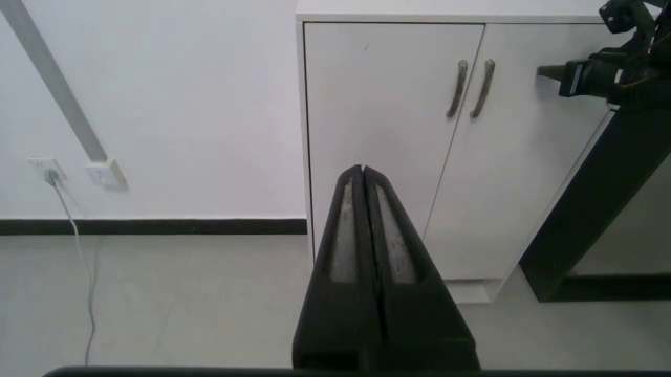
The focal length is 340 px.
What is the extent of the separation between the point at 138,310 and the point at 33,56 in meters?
0.68

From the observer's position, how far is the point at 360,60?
0.47m

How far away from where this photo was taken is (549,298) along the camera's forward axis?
1008 millimetres

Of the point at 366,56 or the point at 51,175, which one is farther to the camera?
the point at 51,175

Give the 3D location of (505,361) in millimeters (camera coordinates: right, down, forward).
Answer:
(436, 432, 870)

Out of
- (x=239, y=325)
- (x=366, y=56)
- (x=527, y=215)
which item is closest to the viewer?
(x=366, y=56)

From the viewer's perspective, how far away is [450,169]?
2.074ft

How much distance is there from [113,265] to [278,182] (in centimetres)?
58.4

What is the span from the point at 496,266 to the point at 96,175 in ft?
3.61

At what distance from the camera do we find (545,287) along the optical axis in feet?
3.14

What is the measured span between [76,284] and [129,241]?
0.18 m

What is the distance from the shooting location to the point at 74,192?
102.3 cm

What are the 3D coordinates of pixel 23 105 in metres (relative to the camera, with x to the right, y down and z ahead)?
(-0.751, -0.211, 0.826)

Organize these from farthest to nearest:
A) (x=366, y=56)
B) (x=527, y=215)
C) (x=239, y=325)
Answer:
(x=239, y=325), (x=527, y=215), (x=366, y=56)

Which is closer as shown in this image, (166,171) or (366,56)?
(366,56)

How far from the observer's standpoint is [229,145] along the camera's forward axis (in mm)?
914

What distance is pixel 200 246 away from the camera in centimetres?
111.4

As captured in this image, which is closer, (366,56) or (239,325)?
(366,56)

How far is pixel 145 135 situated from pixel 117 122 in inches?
2.66

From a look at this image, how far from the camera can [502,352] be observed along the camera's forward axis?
913 mm

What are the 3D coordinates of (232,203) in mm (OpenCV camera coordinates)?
(-319, 34, 1072)

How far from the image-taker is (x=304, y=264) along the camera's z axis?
42.43 inches

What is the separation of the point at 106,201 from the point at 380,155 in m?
0.91
